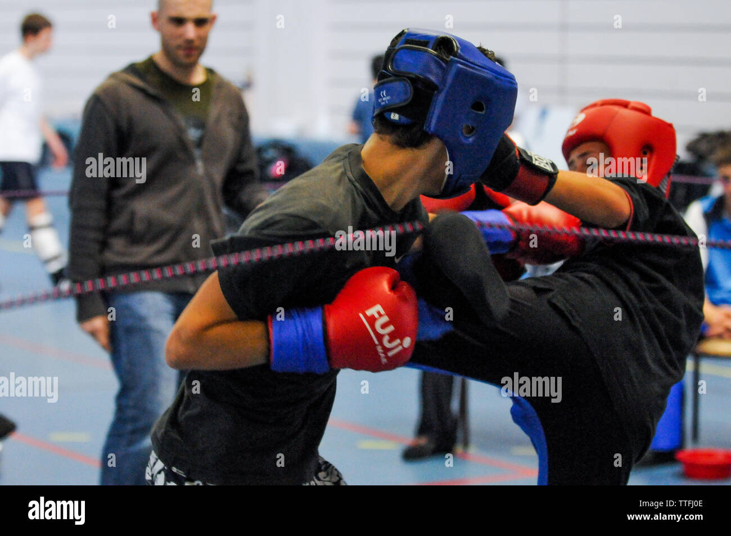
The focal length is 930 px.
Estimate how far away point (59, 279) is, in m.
6.117
